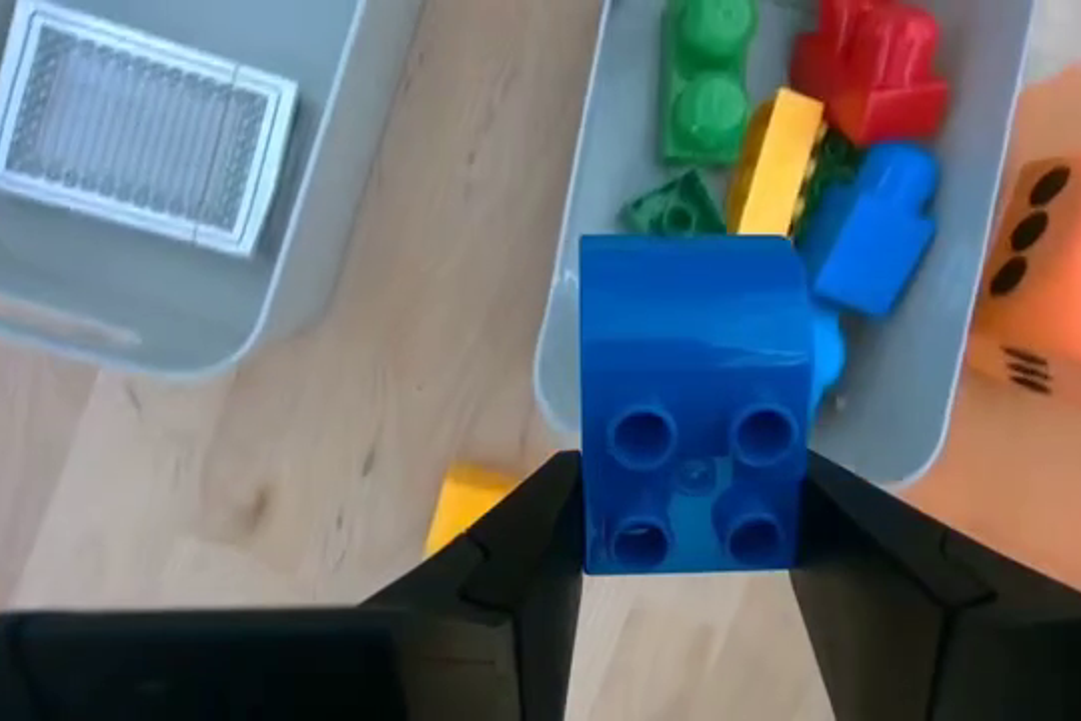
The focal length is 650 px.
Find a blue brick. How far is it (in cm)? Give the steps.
Pixel: (697, 329)
Edge pixels: (697, 239), (697, 569)
Span in pixels = 569 − 239 = 330 px
Physical span ≈ 4.9 cm
Distance from the camera = focal length × physical span ÷ span in pixels = 650 × 4.9 ÷ 330 = 9.7 cm
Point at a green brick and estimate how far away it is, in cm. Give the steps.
Pixel: (691, 47)
Edge pixels: (663, 81), (745, 83)
Span in pixels = √((745 − 663)² + (83 − 81)²) = 82 px
Physical span ≈ 3.2 cm
Distance from the camera = focal length × physical span ÷ span in pixels = 650 × 3.2 ÷ 82 = 25.4 cm
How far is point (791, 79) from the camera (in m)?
0.27
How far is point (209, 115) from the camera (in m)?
0.23
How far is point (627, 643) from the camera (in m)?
0.28
